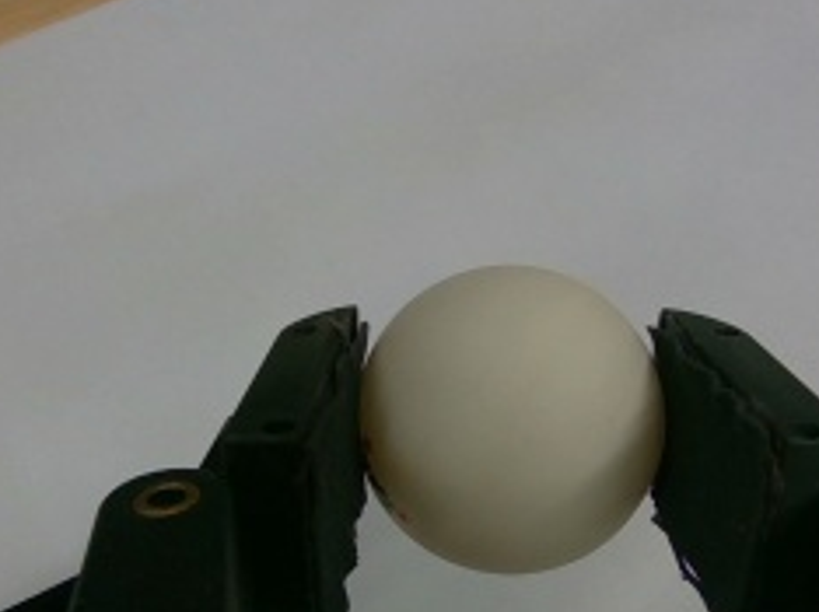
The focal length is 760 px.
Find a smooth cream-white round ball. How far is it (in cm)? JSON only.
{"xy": [512, 407], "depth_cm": 8.2}
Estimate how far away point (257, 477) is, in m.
0.07
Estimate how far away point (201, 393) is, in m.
0.23
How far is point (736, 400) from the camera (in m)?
0.08
